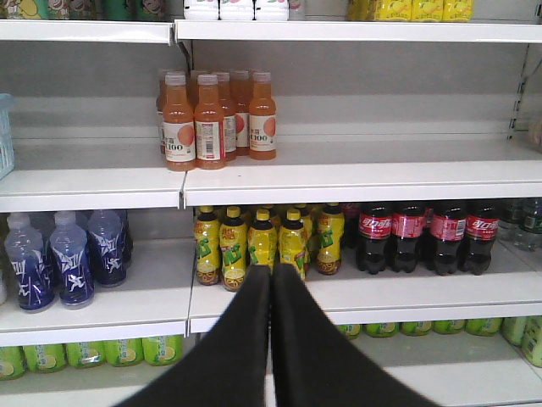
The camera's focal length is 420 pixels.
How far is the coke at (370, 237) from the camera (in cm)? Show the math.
Actual span ≈ 7.2 cm
Endpoints: (358, 236), (387, 239)
Span in the image = √((387 - 358)² + (239 - 236)²) = 29 px
Distance = focal length · actual span / span in the image = 420 · 7.2 / 29 = 104.3 cm
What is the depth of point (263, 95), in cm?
94.8
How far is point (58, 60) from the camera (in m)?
1.01
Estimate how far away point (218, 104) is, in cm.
88.1
